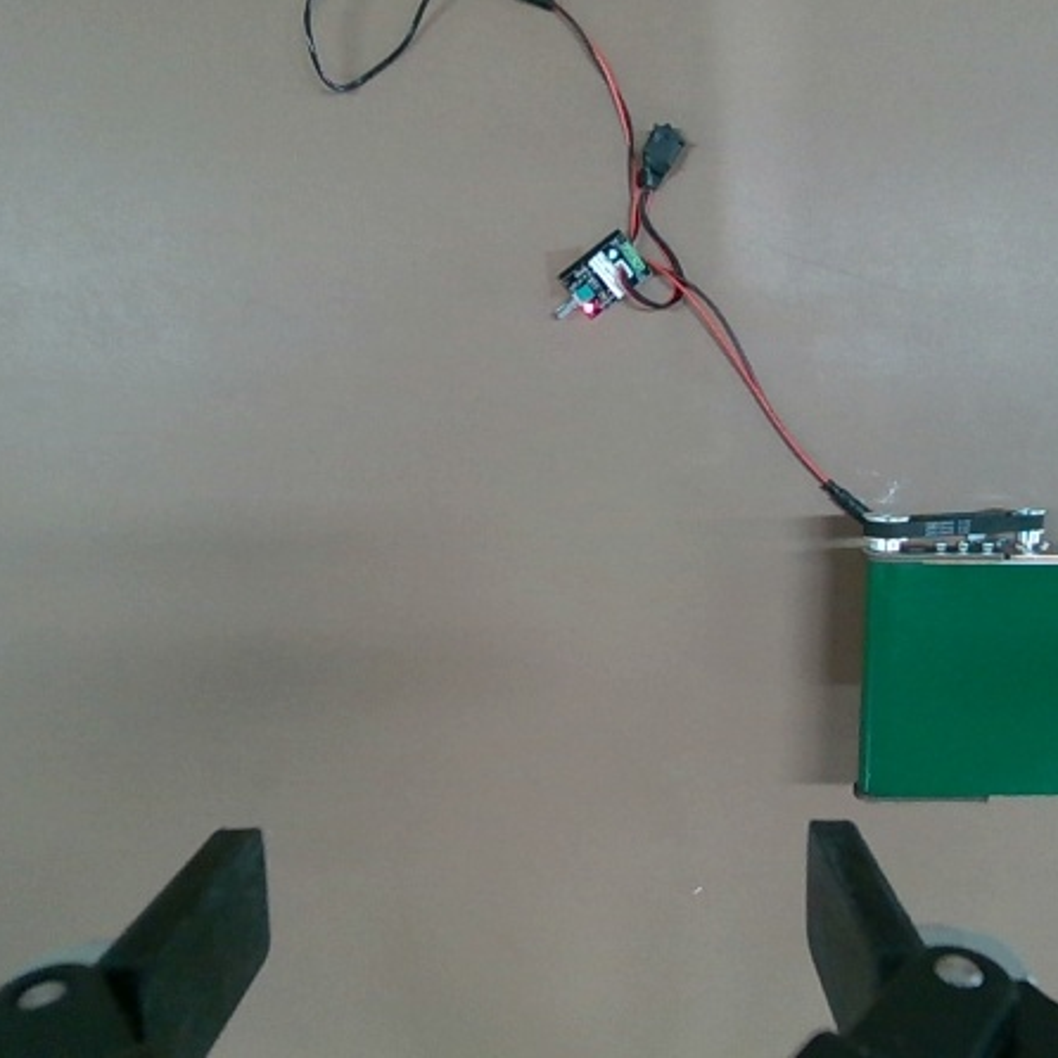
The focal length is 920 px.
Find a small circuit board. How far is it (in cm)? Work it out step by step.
Position in the image: (610, 269)
Edges: (555, 315), (637, 250)
Size in pixels = √((637 − 555)² + (315 − 250)²) = 105 px
Physical size ≈ 6.7 cm
Distance = focal length × physical size ÷ size in pixels = 920 × 6.7 ÷ 105 = 58.7 cm
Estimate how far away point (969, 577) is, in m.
0.554
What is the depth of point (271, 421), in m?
0.608
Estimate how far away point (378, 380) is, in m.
0.606
